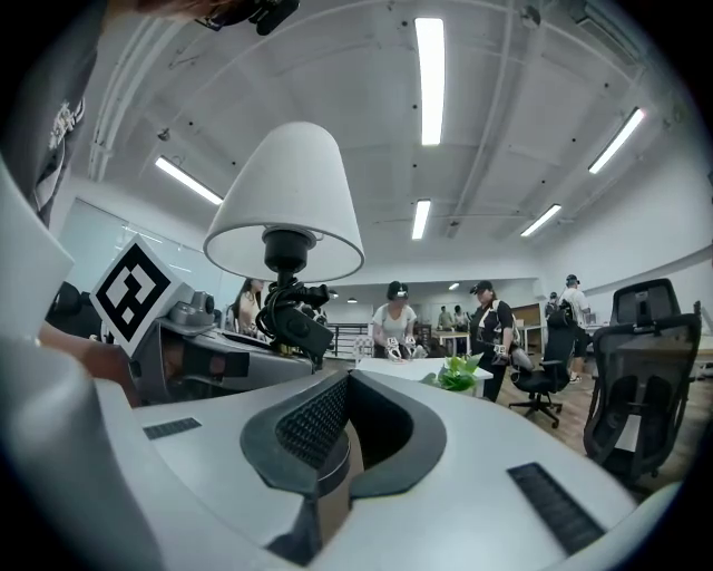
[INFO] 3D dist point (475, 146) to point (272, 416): 3.23m
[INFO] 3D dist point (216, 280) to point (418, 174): 4.50m
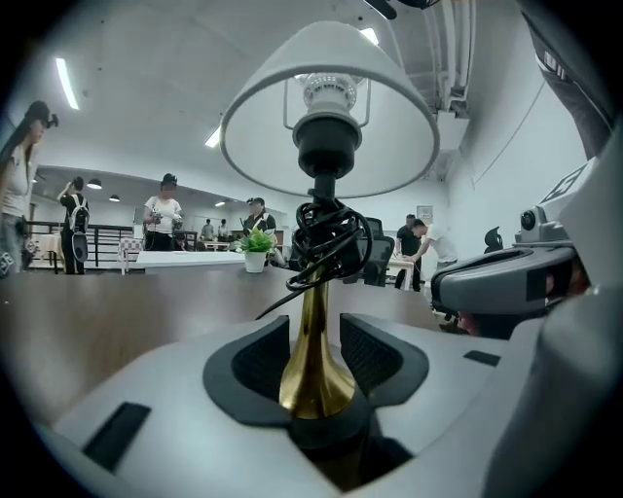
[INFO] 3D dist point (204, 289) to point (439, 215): 4.90m
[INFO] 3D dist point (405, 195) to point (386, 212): 0.74m
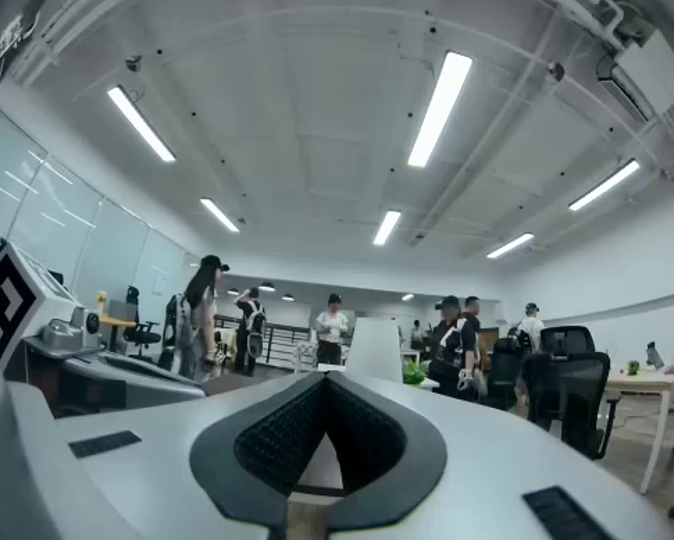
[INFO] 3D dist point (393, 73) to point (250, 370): 4.72m
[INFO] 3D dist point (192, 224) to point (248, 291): 2.29m
